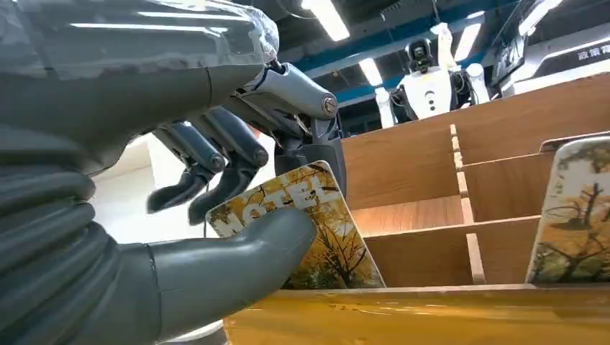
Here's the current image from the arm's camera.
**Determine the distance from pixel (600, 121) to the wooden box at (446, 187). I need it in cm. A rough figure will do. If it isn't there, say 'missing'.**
9

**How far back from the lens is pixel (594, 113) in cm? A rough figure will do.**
19

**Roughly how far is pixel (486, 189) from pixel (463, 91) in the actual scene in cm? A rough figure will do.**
191

